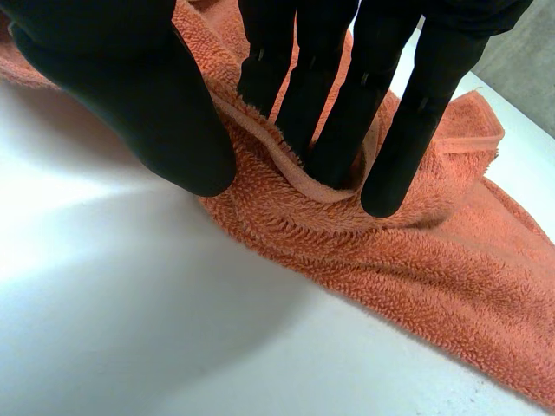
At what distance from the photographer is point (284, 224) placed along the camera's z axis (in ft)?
0.453

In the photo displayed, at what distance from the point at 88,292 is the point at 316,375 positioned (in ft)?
0.272

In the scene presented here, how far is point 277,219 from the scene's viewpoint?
13.7 centimetres

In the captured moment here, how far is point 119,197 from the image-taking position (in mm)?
131

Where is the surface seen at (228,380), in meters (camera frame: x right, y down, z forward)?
(-0.015, 0.057, 0.111)

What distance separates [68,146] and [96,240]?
0.044 meters

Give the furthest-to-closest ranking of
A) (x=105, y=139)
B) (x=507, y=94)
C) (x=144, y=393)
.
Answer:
(x=507, y=94) → (x=105, y=139) → (x=144, y=393)

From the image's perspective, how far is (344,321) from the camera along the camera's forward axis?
5.36 inches

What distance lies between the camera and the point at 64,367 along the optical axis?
99 mm

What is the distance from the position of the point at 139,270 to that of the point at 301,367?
2.62 inches

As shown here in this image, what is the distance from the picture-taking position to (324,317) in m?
0.134

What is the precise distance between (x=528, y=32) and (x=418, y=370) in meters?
0.641

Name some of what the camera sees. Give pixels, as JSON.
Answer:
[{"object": "orange towel", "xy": [416, 269]}]

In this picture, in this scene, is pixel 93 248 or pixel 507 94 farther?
pixel 507 94

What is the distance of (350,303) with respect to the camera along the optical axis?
5.40 inches

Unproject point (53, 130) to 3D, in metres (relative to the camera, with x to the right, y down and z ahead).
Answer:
(-0.089, -0.030, 0.136)

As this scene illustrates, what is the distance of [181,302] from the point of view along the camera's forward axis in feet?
0.389
